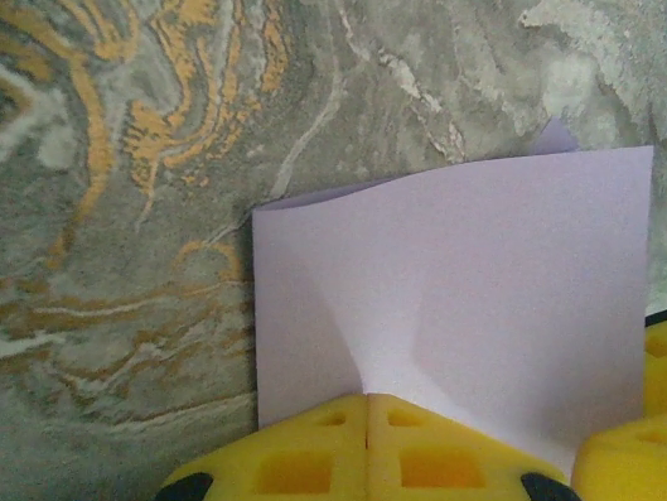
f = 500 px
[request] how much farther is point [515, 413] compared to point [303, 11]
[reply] ~5.2 centimeters
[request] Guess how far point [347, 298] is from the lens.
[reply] ~8.2 centimeters
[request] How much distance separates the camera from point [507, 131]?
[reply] ~10.2 centimeters
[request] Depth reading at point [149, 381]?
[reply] ~6.5 centimeters
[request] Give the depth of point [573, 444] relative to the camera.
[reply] ~12.2 centimeters
